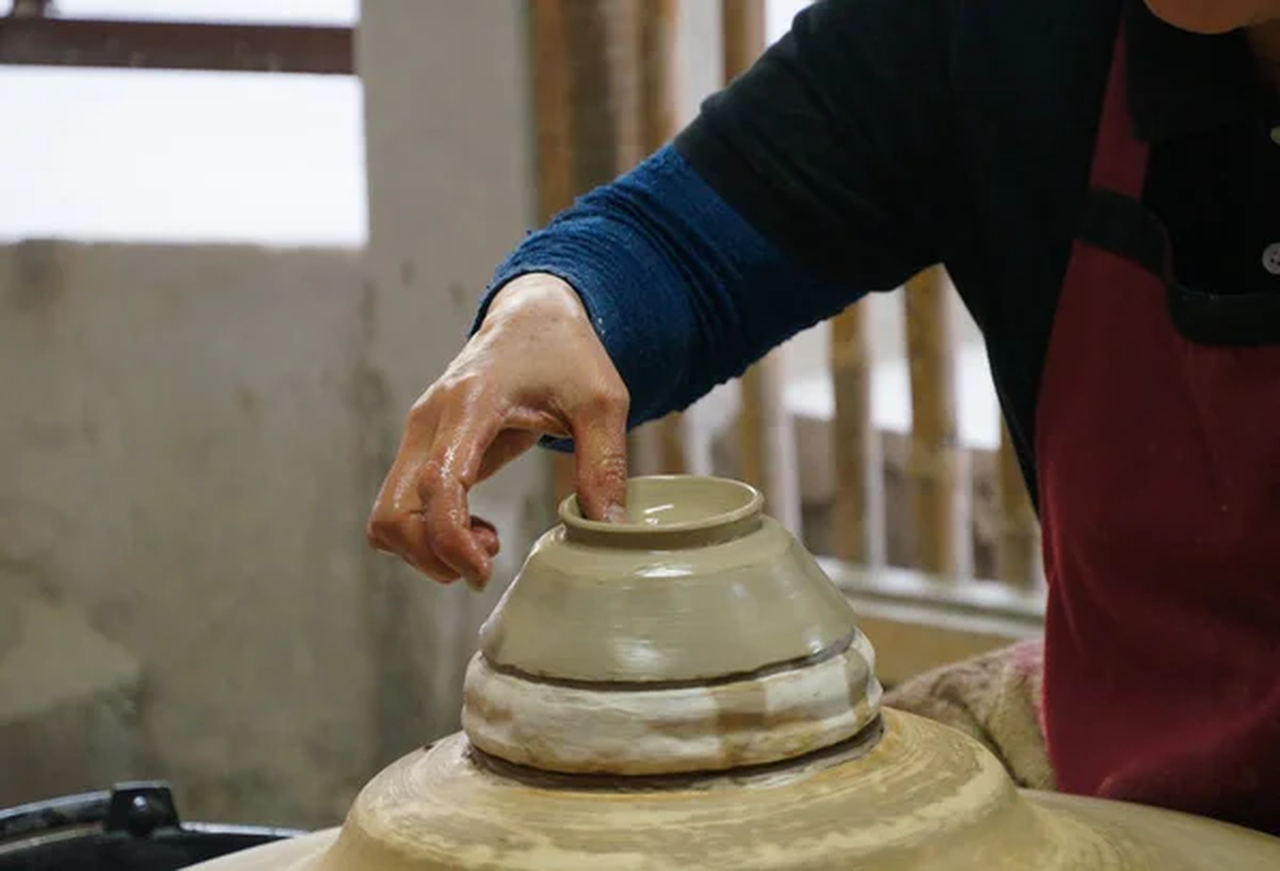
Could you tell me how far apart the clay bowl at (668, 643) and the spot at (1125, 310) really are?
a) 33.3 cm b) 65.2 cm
a) 33.3 cm
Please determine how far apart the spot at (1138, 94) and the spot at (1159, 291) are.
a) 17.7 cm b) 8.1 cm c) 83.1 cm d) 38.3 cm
b) 8.1 cm
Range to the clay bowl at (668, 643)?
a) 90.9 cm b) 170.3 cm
a) 90.9 cm
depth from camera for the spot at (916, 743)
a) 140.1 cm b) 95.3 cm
b) 95.3 cm
